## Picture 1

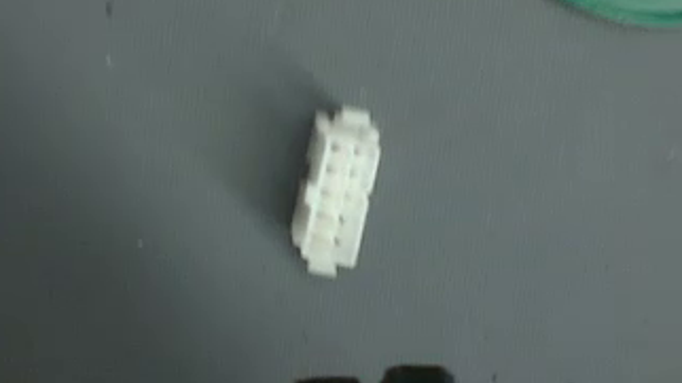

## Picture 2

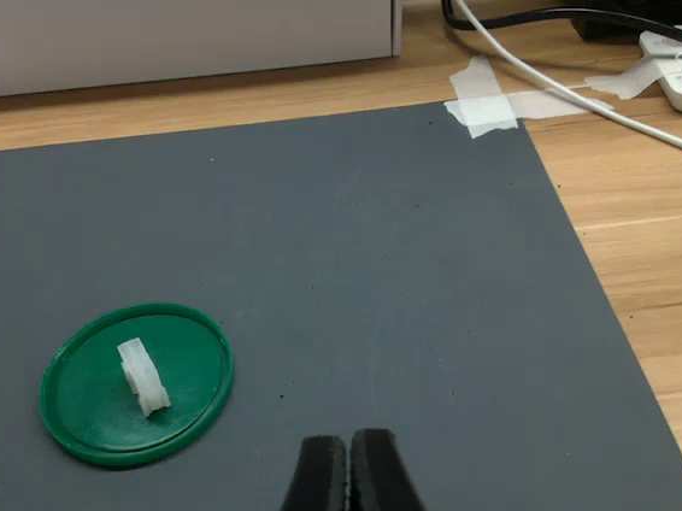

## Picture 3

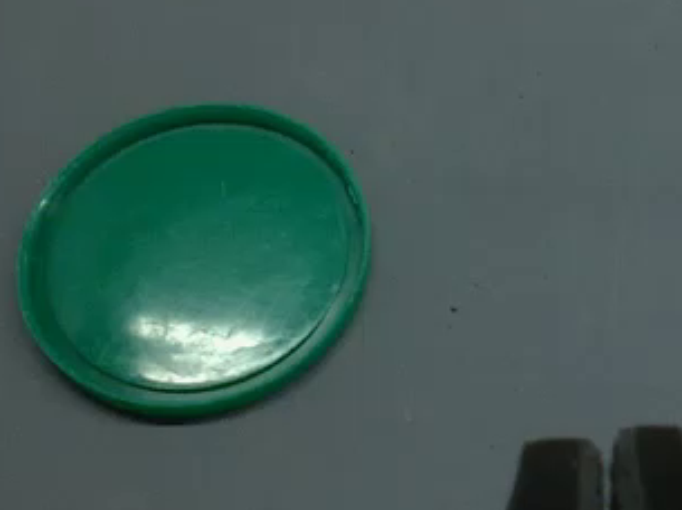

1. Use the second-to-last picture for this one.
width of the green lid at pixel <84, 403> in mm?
Around 86 millimeters across.
